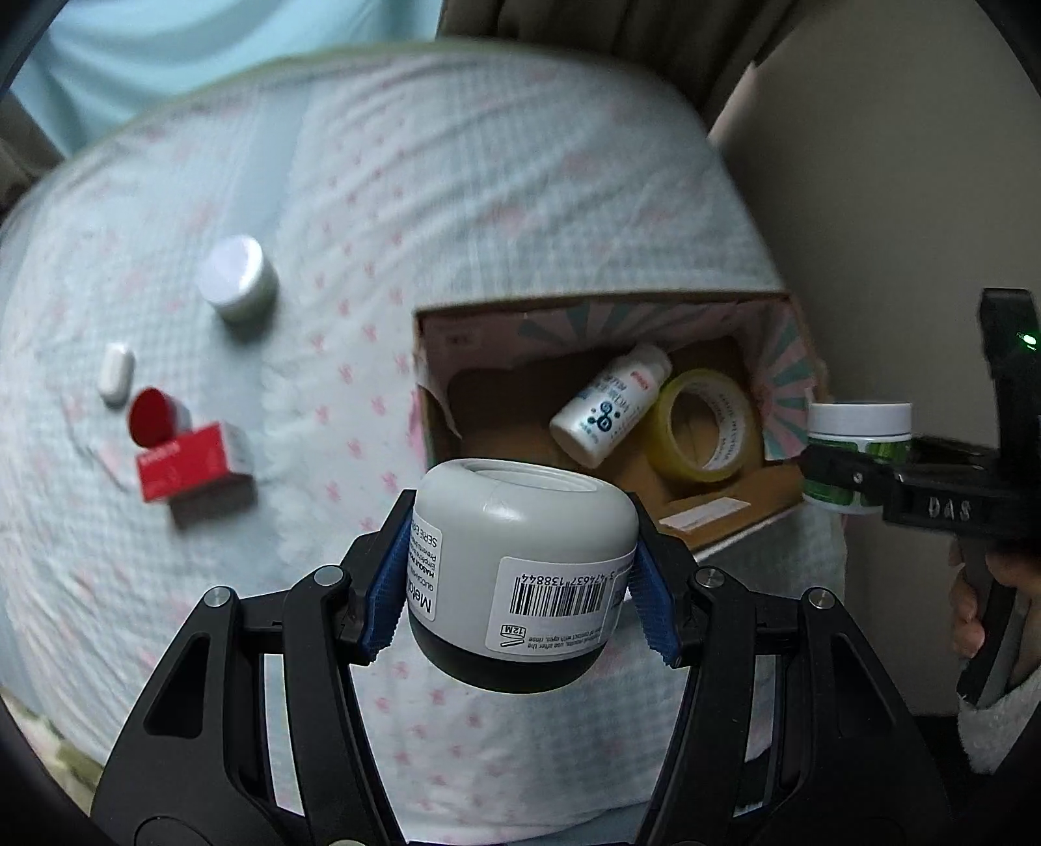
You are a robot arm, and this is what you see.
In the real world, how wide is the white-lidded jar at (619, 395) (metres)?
0.046
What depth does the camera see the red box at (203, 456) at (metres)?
0.229
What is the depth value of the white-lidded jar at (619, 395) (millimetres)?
288
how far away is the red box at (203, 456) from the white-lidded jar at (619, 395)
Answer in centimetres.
31.9
